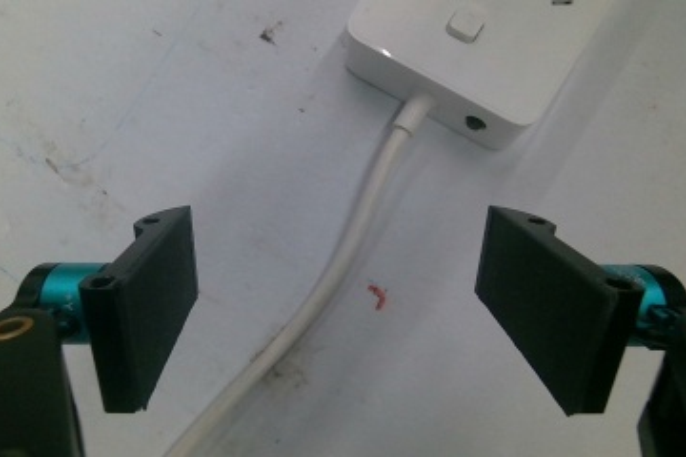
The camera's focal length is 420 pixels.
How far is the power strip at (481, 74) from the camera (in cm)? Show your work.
Physical size ≈ 8.5 cm
Opposite edges: (355, 74), (568, 74)
Apparent size = 568 - 355 = 213 px
Depth = focal length * physical size / apparent size = 420 * 8.5 / 213 = 16.8 cm
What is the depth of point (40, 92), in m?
0.215
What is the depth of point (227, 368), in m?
0.185
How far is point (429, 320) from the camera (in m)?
0.178
